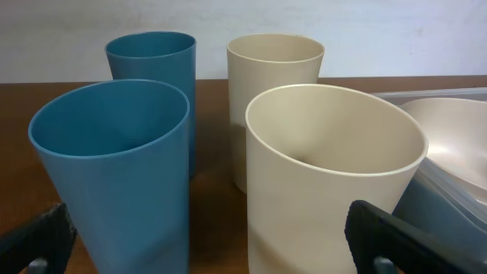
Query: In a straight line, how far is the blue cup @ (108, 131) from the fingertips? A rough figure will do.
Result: About 14 cm
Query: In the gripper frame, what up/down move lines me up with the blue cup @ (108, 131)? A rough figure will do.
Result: 3 cm down
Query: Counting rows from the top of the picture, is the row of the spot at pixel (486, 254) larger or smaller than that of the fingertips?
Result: Larger
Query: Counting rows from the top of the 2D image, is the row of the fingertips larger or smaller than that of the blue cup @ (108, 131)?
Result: Larger
